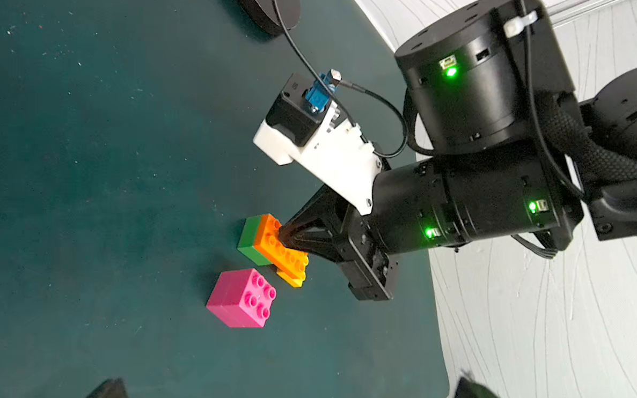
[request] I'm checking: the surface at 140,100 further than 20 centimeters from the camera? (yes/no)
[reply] Yes.
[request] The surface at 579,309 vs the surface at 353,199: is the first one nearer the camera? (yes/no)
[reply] No.
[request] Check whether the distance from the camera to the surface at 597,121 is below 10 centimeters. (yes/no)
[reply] No.
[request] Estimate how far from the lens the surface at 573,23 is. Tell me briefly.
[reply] Roughly 79.9 centimeters.
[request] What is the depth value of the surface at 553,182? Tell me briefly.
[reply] The surface at 553,182 sits about 19.5 centimeters away.
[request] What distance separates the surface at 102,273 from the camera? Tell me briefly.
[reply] Depth: 21.4 centimeters.
